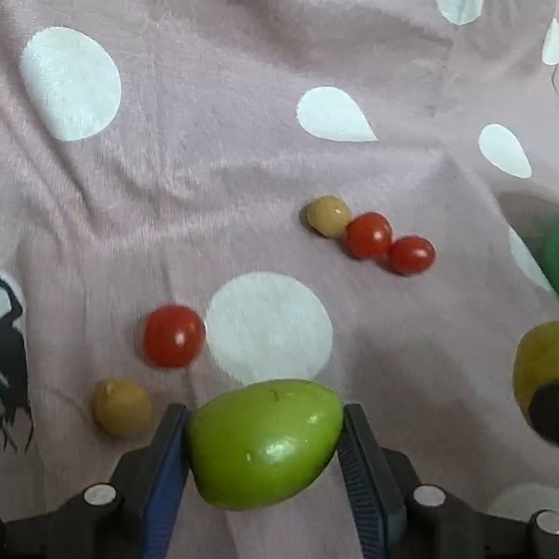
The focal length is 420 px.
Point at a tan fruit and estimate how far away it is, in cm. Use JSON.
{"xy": [120, 404], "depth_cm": 17.1}
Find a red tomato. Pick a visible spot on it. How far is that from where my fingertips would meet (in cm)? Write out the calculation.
Where the fingertips would meet: pixel (268, 420), depth ~ 13.1 cm
Red tomato: pixel (173, 337), depth ~ 19.0 cm
Forward = object depth - fingertip depth = 19.0 - 13.1 = 5.9 cm
Right of the fingertips ~ -4.3 cm
Down from the fingertips ~ -2.3 cm
Total distance = sqrt(forward**2 + right**2 + down**2) = sqrt(5.9**2 + (-4.3)**2 + (-2.3)**2) = 7.7 cm
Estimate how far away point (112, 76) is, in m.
0.21
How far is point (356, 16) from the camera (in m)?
0.25
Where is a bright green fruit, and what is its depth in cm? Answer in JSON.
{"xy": [266, 451], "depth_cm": 9.3}
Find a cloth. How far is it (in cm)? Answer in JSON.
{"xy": [199, 137], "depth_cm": 24.2}
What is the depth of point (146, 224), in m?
0.24
